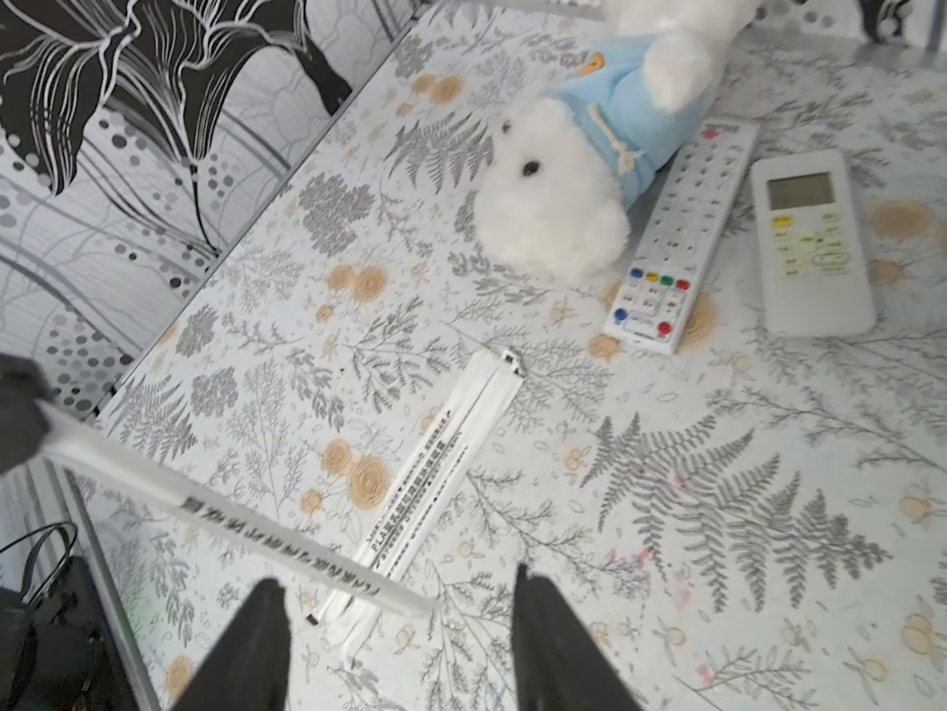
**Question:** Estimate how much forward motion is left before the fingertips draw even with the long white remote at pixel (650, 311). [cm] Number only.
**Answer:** 28.1

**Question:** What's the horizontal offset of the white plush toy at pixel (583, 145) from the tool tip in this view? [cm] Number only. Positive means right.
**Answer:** 12.4

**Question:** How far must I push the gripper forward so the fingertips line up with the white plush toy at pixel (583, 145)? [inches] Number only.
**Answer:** 13.0

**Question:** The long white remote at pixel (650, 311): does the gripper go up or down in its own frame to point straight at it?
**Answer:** down

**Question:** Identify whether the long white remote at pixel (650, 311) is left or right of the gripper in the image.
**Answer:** right

